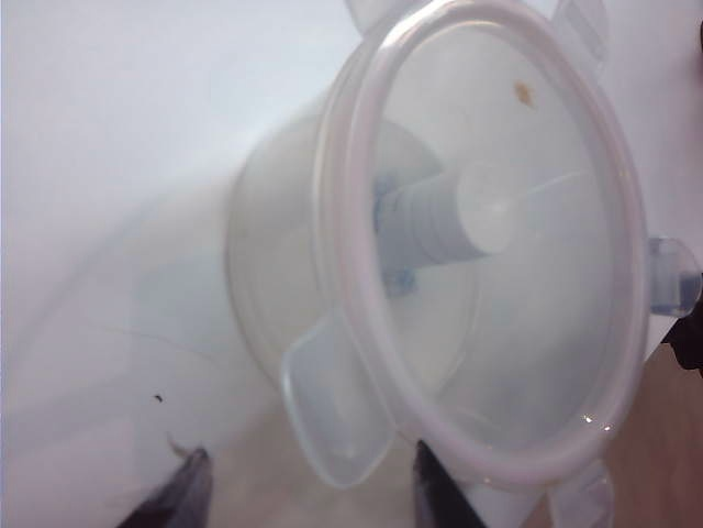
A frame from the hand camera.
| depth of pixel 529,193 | 229 mm |
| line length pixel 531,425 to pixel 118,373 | 148 mm |
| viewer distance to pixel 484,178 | 171 mm |
